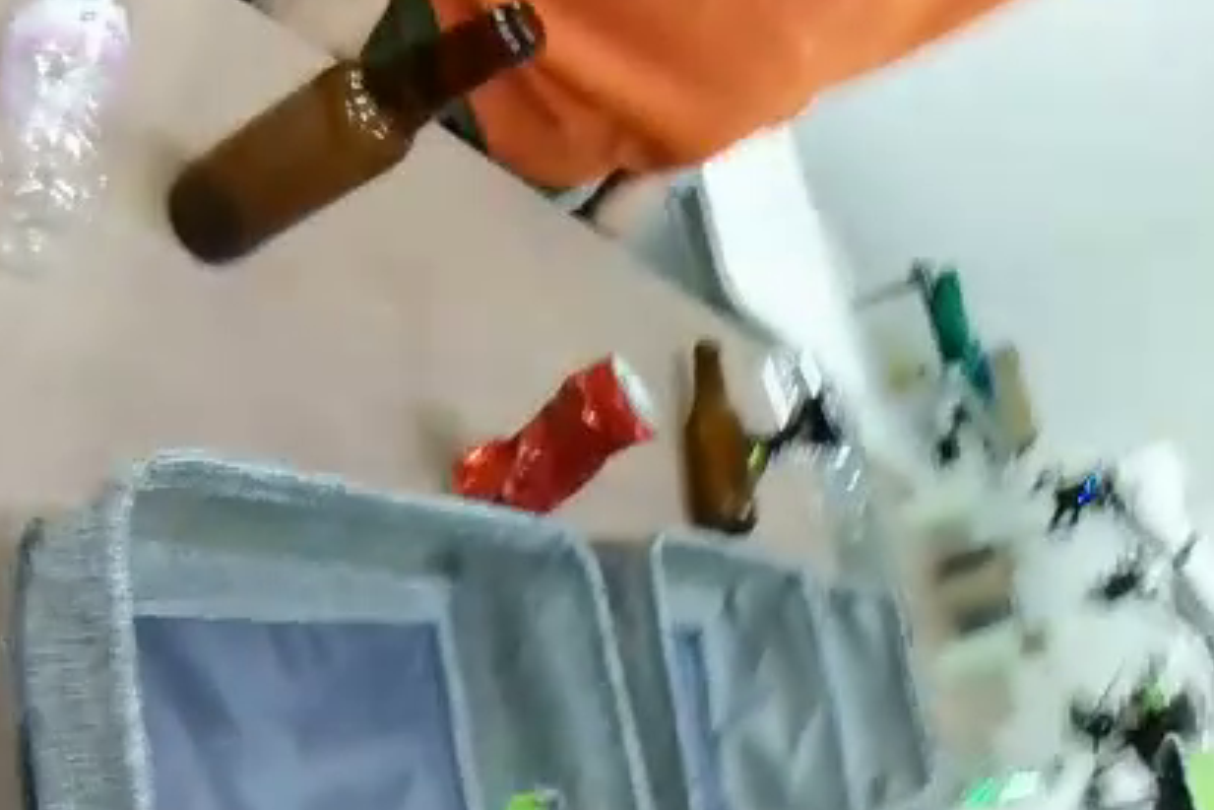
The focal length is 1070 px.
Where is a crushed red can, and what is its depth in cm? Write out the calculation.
Position in the image: (601, 412)
Opposite edges: (534, 416), (583, 483)
Span in the image = √((583 - 534)² + (483 - 416)²) = 83 px
Physical span ≈ 4.5 cm
Distance from the camera = focal length × physical span / span in the image = 1070 × 4.5 / 83 = 58.0 cm
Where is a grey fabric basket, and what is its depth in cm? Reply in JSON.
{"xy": [220, 545], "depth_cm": 40.8}
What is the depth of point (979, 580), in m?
2.245
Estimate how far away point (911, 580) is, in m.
2.109
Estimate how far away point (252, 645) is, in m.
0.422
